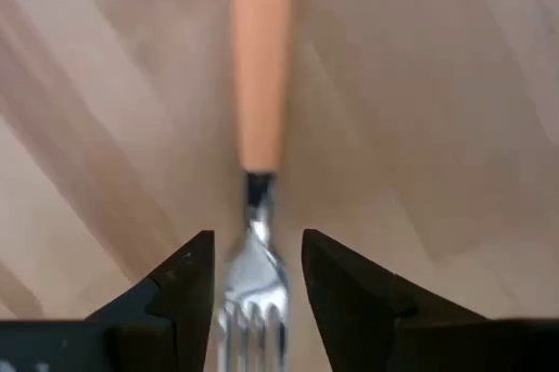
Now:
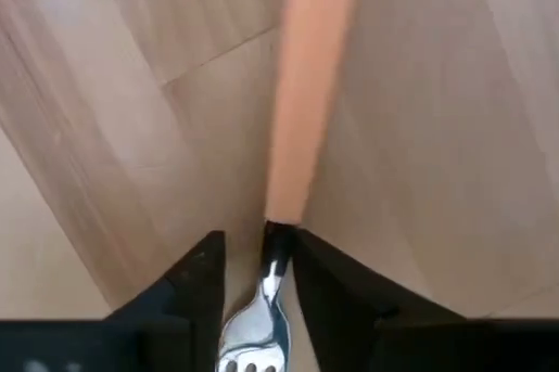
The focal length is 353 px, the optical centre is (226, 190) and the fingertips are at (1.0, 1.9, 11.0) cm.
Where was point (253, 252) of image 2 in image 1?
[240, 201]
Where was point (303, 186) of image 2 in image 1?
[272, 138]
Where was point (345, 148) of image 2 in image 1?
[318, 99]
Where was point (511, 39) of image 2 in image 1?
out of view
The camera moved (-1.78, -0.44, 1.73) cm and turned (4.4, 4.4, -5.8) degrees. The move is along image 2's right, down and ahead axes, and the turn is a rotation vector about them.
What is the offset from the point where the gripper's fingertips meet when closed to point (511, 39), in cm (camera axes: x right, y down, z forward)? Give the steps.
In image 1: out of view, so can't triangulate
Depth ≈ 10.0 cm
Right of the camera = (x − centre x) × depth ÷ focal length = (511 − 226) × 10.0 ÷ 353 = 8.1 cm
Down from the camera = (y − centre y) × depth ÷ focal length = (39 − 190) × 10.0 ÷ 353 = -4.3 cm
From the fingertips = (right, down, depth) − fingertips = (8.1, -4.3, 10.0) − (1.0, 1.9, 11.0) = (7.1, -6.2, -1.0) cm
Between the fingers? no
